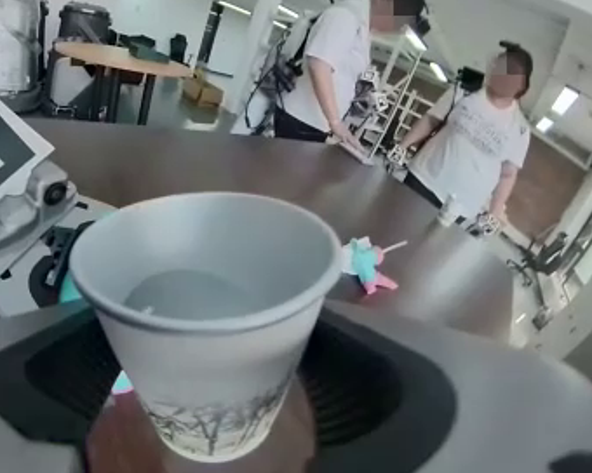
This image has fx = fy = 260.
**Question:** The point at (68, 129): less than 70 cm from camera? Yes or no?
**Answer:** yes

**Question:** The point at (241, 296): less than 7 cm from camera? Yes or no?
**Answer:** no

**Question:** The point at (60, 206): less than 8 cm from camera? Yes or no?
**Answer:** no

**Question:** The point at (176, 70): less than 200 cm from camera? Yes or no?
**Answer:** yes

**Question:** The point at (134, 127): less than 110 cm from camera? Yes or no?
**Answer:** yes

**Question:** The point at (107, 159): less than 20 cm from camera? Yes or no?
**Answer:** no

